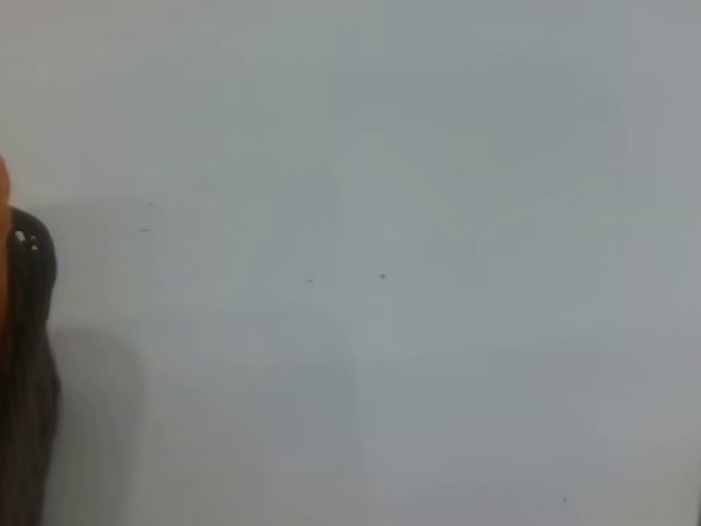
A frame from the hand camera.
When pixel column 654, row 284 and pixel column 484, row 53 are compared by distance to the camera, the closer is pixel column 654, row 284.
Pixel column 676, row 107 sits 40.3 cm from the camera.
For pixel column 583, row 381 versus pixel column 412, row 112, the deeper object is pixel column 412, row 112.
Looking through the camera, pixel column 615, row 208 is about 37.5 cm away.
